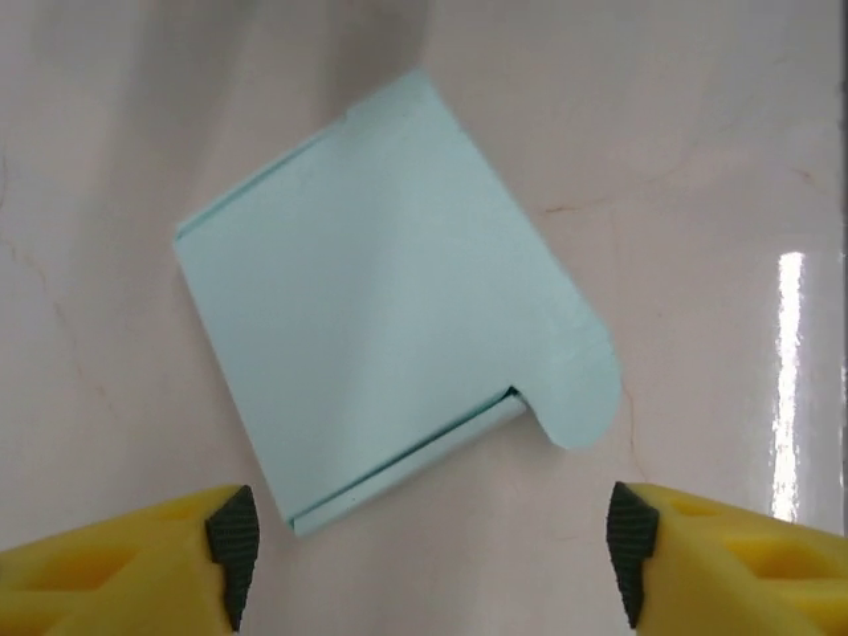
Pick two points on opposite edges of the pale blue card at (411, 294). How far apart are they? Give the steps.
Physical span: about 14.6 cm
Endpoints: (224, 372), (541, 241)
Apparent span = sqrt((541 - 224)^2 + (372 - 241)^2) = 343 px
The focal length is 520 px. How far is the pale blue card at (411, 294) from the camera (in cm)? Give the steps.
Distance = focal length * physical span / apparent span = 520 * 14.6 / 343 = 22.1 cm
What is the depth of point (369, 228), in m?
0.22
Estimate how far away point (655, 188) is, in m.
0.24
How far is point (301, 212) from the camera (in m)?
0.23
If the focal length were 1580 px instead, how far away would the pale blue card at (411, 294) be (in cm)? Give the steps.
Distance = focal length * physical span / apparent span = 1580 * 14.6 / 343 = 67.3 cm
